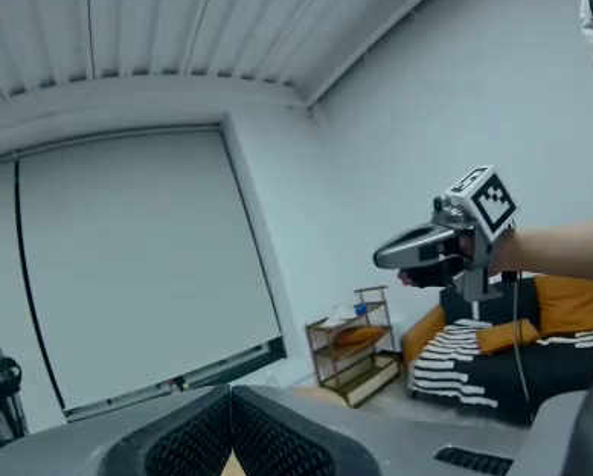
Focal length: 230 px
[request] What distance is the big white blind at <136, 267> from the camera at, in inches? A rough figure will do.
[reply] approximately 51 inches
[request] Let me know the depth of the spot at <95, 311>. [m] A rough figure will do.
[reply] approximately 1.05 meters
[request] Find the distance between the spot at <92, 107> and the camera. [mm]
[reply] approximately 1137 millimeters
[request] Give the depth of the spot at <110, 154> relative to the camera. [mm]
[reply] approximately 1364 millimeters
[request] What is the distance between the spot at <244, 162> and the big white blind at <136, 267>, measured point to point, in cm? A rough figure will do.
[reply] approximately 119 centimeters
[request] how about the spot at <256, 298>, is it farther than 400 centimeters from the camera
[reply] no
